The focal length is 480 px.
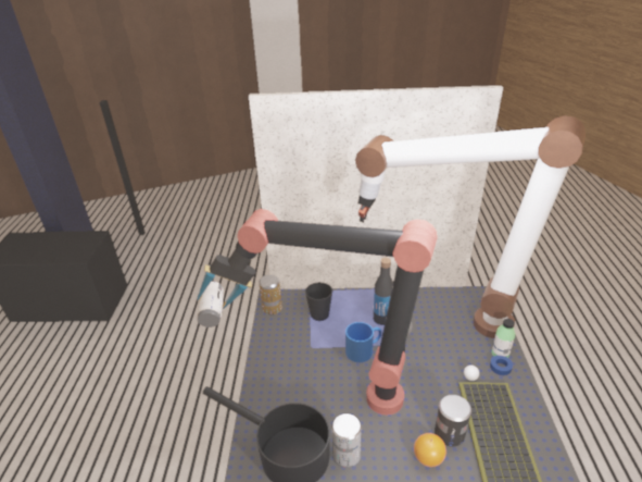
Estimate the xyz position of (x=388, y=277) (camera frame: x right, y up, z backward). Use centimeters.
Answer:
(20.0, -11.0, -143.4)

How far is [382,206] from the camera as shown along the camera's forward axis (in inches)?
73.48

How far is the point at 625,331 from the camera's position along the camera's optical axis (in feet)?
7.90

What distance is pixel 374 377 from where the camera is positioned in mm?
1184

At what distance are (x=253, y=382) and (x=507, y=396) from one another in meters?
0.68

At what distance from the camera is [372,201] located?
1451mm

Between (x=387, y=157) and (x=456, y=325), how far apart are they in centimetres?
57.6

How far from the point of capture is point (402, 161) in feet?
4.33

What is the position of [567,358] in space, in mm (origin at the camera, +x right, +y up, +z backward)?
(1157, -551, -2272)

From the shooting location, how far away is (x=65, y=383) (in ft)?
7.29

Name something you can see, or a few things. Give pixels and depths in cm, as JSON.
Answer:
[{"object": "can", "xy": [452, 420], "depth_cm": 110.4}, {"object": "mug", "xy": [360, 348], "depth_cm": 136.0}, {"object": "cup", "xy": [318, 306], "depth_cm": 149.4}]

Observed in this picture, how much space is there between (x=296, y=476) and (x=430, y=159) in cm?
83.9

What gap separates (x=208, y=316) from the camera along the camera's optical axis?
124.6 cm

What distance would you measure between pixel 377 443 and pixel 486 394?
0.32m

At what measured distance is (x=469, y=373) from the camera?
1309mm
